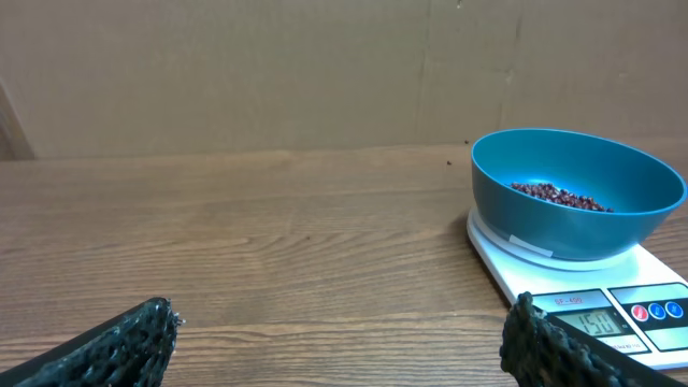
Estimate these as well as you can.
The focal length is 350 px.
**Euclidean distance, fingertips → the small white scale at pixel (617, 296)?**
~11.7 inches

**Given the gripper's current pointing direction, how far ahead of the fingertips is the bowl at pixel (591, 166)?**
~10.8 inches

**How far across, left or right, is the bowl at pixel (591, 166) from the jaws?**
right: 10.3 inches

